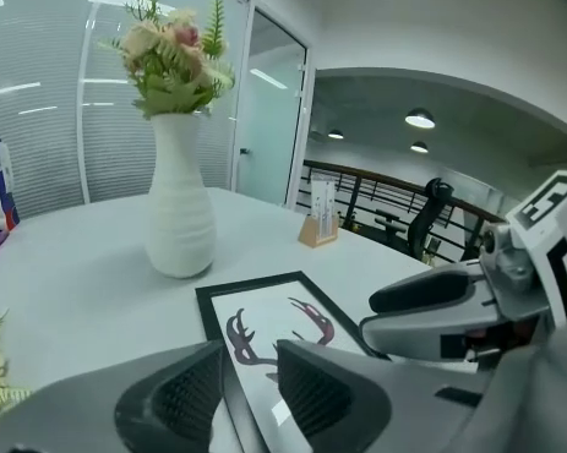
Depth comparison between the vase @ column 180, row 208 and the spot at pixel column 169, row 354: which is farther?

vase @ column 180, row 208

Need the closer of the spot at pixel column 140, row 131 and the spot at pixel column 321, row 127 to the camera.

spot at pixel column 140, row 131

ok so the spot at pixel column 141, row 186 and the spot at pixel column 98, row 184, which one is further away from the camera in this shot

spot at pixel column 141, row 186

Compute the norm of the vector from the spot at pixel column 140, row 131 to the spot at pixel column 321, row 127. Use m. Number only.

5.236

